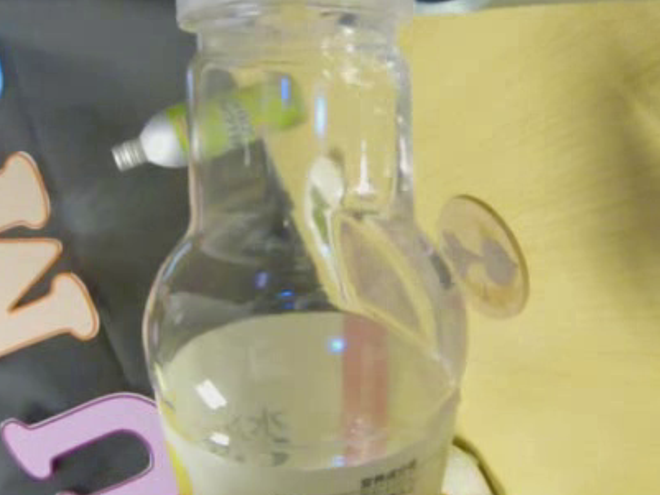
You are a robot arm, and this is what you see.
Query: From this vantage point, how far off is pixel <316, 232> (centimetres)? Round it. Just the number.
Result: 9
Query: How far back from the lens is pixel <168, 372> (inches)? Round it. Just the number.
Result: 4
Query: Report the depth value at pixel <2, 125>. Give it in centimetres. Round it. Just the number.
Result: 78
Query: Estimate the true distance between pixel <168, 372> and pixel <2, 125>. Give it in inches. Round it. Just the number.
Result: 36
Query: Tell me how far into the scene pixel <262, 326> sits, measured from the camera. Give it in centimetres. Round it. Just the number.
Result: 9
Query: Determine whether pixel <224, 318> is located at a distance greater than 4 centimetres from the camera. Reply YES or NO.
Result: YES
